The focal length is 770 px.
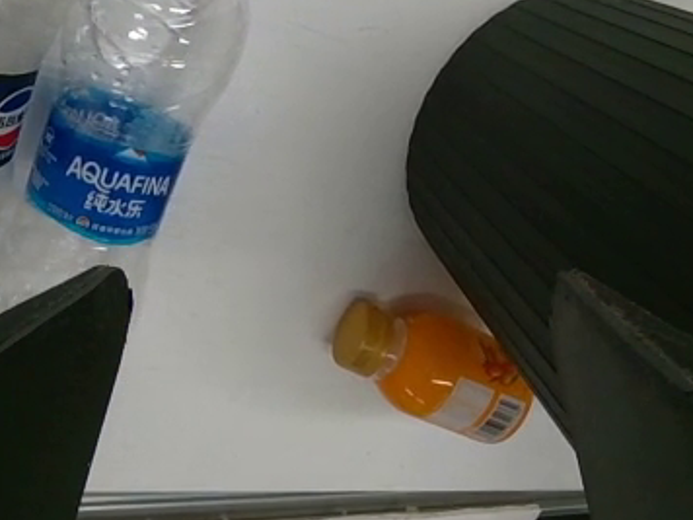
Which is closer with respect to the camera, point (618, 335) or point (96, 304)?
point (618, 335)

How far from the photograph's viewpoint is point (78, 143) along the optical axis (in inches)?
11.31

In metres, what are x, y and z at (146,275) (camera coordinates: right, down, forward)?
(-0.102, 0.007, 0.394)

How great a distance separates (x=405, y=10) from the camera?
14.39 inches

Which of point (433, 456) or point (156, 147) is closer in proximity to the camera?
point (156, 147)

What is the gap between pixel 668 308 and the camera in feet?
0.799

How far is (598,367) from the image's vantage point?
12.0 cm

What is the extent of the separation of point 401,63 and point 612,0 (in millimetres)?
107

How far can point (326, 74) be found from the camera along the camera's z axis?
369 mm

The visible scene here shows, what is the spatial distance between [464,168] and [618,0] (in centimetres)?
11.3

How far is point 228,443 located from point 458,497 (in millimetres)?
231

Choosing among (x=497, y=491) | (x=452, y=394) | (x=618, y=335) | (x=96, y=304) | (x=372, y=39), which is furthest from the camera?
(x=497, y=491)

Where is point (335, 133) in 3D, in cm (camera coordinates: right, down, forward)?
(-0.5, -6.5, 39.1)

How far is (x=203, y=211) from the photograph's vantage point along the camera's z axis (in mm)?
386

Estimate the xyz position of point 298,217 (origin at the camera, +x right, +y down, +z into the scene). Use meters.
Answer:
(-0.025, -0.023, 0.411)

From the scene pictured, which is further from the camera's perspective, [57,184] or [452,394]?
[452,394]

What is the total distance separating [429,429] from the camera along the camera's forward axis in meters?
0.559

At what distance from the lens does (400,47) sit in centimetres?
37.6

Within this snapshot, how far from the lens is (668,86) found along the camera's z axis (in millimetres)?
283

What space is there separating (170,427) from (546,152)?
0.277 meters

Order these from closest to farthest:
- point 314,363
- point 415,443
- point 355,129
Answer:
1. point 355,129
2. point 314,363
3. point 415,443

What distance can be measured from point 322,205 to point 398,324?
0.087m

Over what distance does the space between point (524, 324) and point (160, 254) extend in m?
0.185
